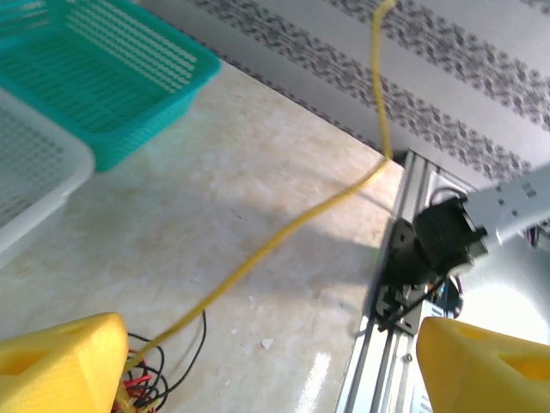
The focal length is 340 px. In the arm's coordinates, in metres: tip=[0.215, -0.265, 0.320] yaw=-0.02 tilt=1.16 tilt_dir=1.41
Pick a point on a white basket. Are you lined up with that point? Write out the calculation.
White basket: pixel (45, 163)
Where the gripper would land if lowered straight down: below the image
Gap right in the image ≈ -0.189 m
Gap up in the image ≈ 0.238 m
Image right, in the arm's axes = (cos(yaw), sin(yaw)) = (cos(-0.02), sin(-0.02)) = (1.000, -0.020)
Image up, in the arm's axes = (-sin(yaw), cos(yaw)) = (0.020, 1.000)
Move = gap right × image right + gap up × image up = -0.189 × (1.000, -0.020) + 0.238 × (0.020, 1.000) = (-0.184, 0.242) m
New position = tip + move = (0.215, -0.265) + (-0.184, 0.242) = (0.031, -0.023) m
Distance to move = √((-0.184)² + 0.242²) = 0.304 m
Lined up (within 0.02 m)? 0.304 ≥ 0.02, so no
